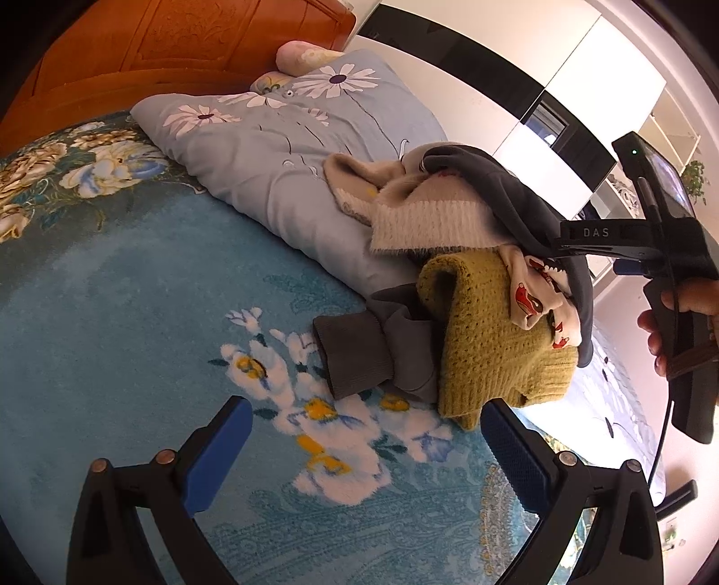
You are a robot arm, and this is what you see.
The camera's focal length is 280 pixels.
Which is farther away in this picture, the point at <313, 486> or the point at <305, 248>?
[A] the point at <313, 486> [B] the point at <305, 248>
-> B
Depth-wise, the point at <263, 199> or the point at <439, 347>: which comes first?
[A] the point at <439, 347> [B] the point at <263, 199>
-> A
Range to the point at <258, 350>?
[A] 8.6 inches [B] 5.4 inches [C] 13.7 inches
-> A
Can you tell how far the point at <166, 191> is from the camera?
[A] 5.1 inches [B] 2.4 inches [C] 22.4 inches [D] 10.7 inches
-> D
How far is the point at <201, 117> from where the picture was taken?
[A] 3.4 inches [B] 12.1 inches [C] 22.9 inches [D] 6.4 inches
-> B
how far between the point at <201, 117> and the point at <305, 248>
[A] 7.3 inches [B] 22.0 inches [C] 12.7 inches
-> C
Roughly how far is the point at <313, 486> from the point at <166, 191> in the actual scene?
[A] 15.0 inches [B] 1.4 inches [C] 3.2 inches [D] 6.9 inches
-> A
